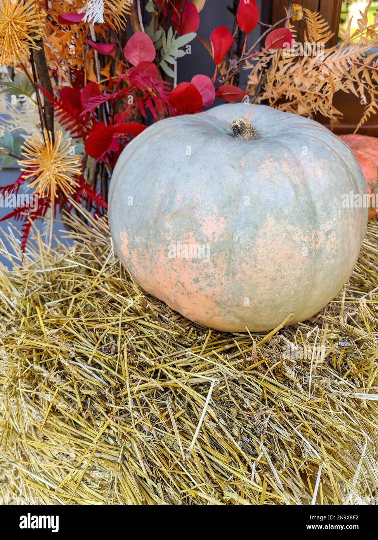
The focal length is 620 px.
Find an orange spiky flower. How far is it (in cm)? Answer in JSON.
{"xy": [51, 164], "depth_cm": 106.5}
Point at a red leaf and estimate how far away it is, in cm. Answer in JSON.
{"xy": [107, 135], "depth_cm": 108.2}
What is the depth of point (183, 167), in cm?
91.2
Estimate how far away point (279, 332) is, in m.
0.99
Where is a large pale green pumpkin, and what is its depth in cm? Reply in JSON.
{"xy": [238, 216], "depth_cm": 88.3}
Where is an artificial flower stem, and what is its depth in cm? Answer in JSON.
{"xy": [37, 99], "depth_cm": 109.8}
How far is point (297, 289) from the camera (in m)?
0.91
